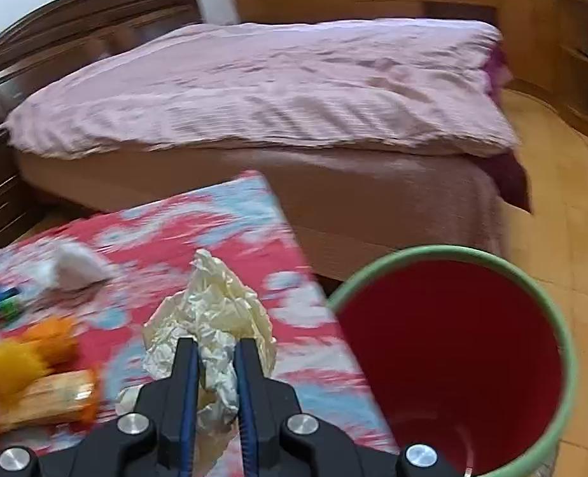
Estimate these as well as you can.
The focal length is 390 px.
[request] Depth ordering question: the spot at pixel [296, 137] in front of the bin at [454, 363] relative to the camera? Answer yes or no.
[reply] No.
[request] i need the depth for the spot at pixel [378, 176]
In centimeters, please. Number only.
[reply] 73.5
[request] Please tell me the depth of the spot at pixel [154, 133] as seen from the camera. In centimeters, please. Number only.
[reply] 101.4
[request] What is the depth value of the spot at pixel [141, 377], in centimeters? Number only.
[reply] 26.7
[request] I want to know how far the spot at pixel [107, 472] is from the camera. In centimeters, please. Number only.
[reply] 5.5
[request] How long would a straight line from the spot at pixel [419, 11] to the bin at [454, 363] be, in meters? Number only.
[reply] 2.847
